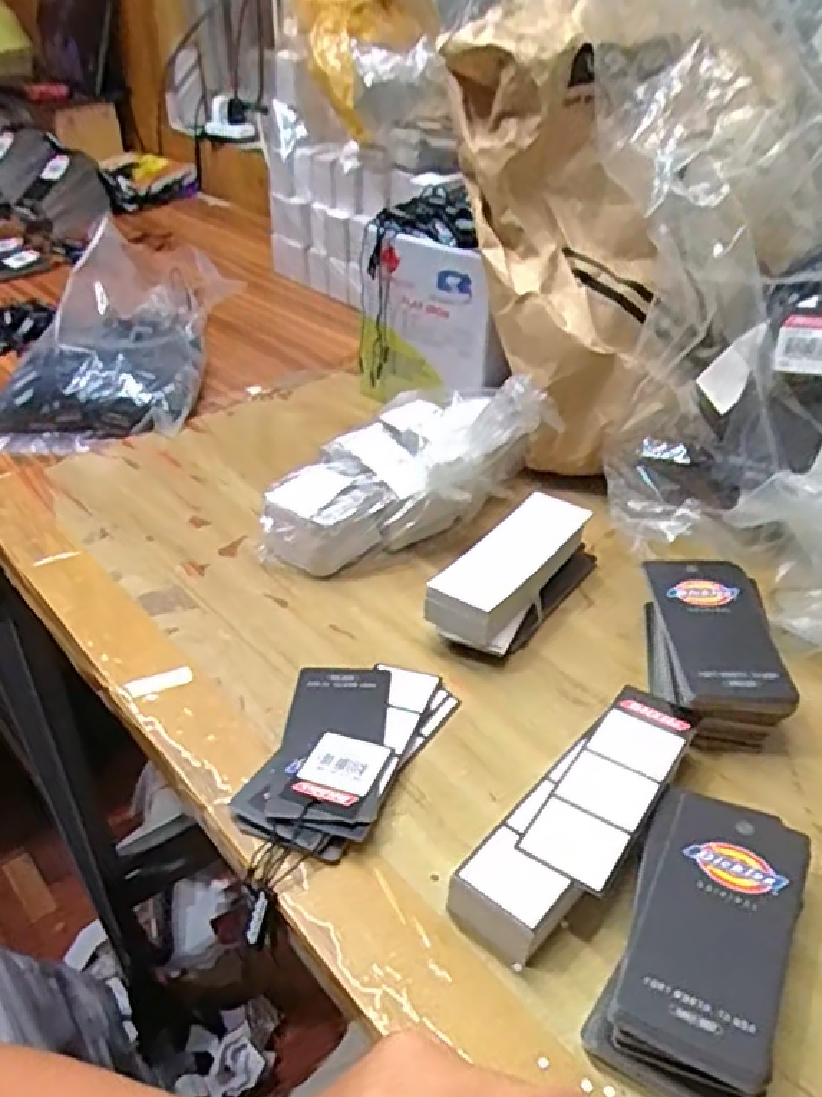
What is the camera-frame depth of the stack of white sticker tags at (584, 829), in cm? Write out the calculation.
Opposite edges: (684, 717), (476, 940)
Actual span across the line of sight ≈ 13.2 cm
Span in pixels = √((684 − 476)² + (940 − 717)²) = 305 px
Focal length ≈ 830 px
Distance = focal length × actual span ÷ span in pixels = 830 × 13.2 ÷ 305 = 35.9 cm
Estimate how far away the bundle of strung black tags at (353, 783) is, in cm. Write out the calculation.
Opposite edges: (431, 675), (249, 940)
Actual span across the line of sight ≈ 15.3 cm
Span in pixels = √((431 − 249)² + (940 − 675)²) = 321 px
Distance = focal length × actual span ÷ span in pixels = 830 × 15.3 ÷ 321 = 39.6 cm
